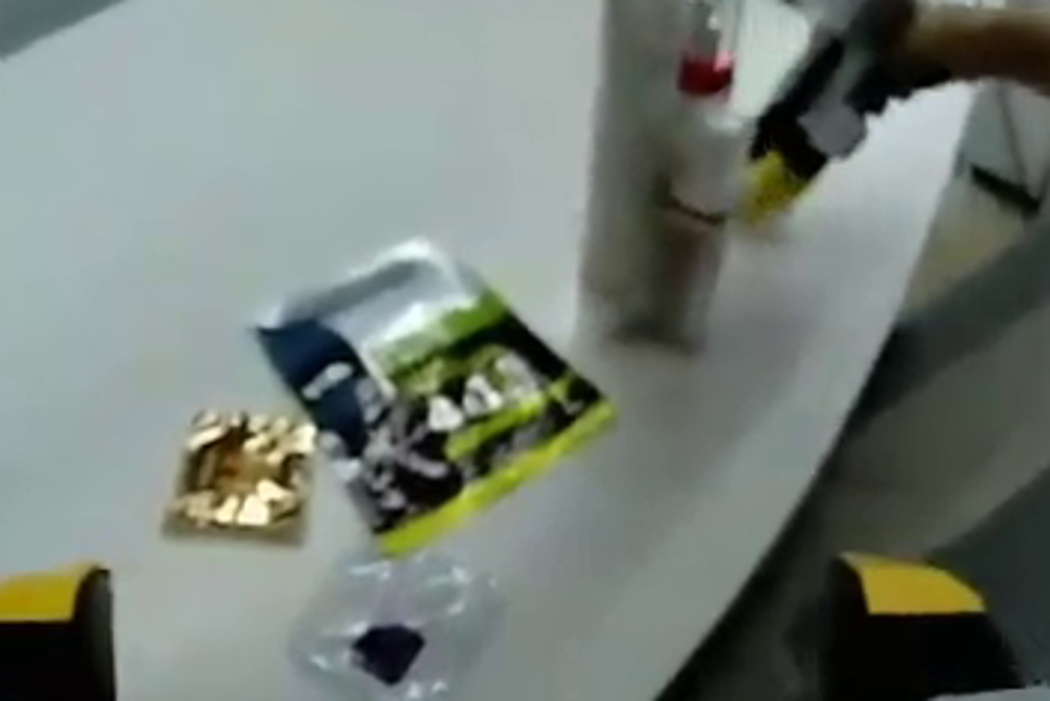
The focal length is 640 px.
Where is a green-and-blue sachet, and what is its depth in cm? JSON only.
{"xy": [428, 392], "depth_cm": 28.5}
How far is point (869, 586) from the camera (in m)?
0.085
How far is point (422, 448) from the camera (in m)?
0.265
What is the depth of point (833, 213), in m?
0.370
